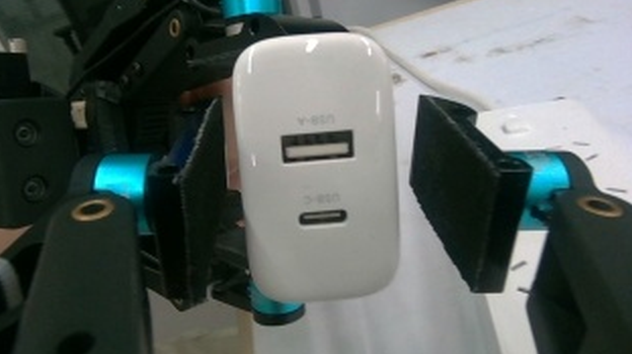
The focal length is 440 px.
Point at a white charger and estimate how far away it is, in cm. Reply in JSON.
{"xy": [310, 79], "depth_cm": 8.5}
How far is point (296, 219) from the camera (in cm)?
8.8
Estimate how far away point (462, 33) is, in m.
0.508
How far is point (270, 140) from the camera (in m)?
0.087
